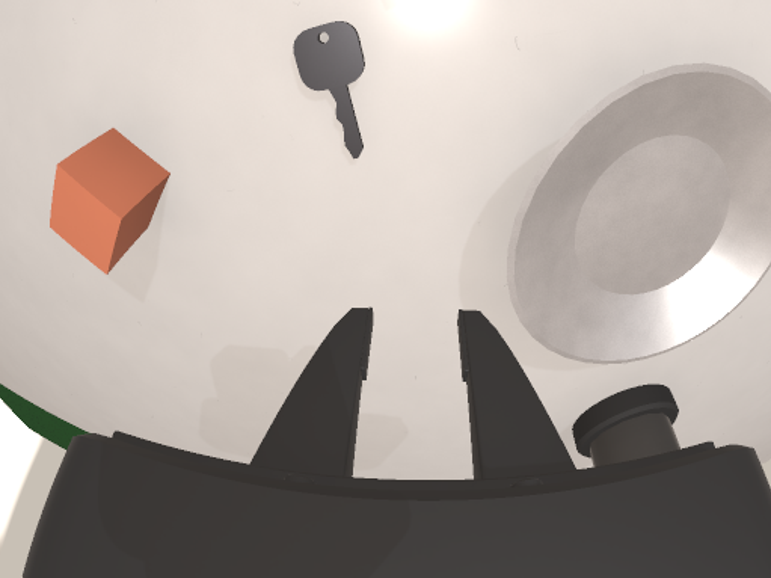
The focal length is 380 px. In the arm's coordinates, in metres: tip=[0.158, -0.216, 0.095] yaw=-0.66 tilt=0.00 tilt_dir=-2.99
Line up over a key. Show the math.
Key: at (334, 71)
Where the gripper would land: (418, 199)
Offset right in the image ≈ -0.030 m
Offset up in the image ≈ 0.052 m
Image right, in the arm's axes = (cos(yaw), sin(yaw)) = (cos(-0.66), sin(-0.66)) = (0.790, -0.613)
Image up, in the arm's axes = (-sin(yaw), cos(yaw)) = (0.613, 0.790)
Move = offset right × image right + offset up × image up = -0.030 × (0.790, -0.613) + 0.052 × (0.613, 0.790) = (0.008, 0.059) m
Goal = tip + move = (0.158, -0.216) + (0.008, 0.059) = (0.166, -0.157) m
Length of the move = √(0.008² + 0.059²) = 0.060 m
Lined up to begin with (within 0.02 m)? 0.060 ≥ 0.02, so no
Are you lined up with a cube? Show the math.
Cube: at (106, 198)
Where the gripper would land: (418, 199)
Offset right in the image ≈ -0.119 m
Offset up in the image ≈ 0.021 m
Image right, in the arm's axes = (cos(yaw), sin(yaw)) = (cos(-0.66), sin(-0.66)) = (0.790, -0.613)
Image up, in the arm's axes = (-sin(yaw), cos(yaw)) = (0.613, 0.790)
Move = offset right × image right + offset up × image up = -0.119 × (0.790, -0.613) + 0.021 × (0.613, 0.790) = (-0.081, 0.090) m
Goal = tip + move = (0.158, -0.216) + (-0.081, 0.090) = (0.077, -0.126) m
Length of the move = √((-0.081)² + 0.090²) = 0.121 m
Lined up (within 0.02 m)? 0.121 ≥ 0.02, so no
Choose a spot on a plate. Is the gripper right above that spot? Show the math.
Plate: at (654, 215)
Where the gripper would land: (418, 199)
Offset right in the image ≈ 0.106 m
Offset up in the image ≈ 0.001 m
Image right, in the arm's axes = (cos(yaw), sin(yaw)) = (cos(-0.66), sin(-0.66)) = (0.790, -0.613)
Image up, in the arm's axes = (-sin(yaw), cos(yaw)) = (0.613, 0.790)
Move = offset right × image right + offset up × image up = 0.106 × (0.790, -0.613) + 0.001 × (0.613, 0.790) = (0.084, -0.064) m
Goal = tip + move = (0.158, -0.216) + (0.084, -0.064) = (0.242, -0.280) m
Length of the move = √(0.084² + (-0.064)²) = 0.106 m
Lined up (within 0.02 m)? 0.106 ≥ 0.02, so no
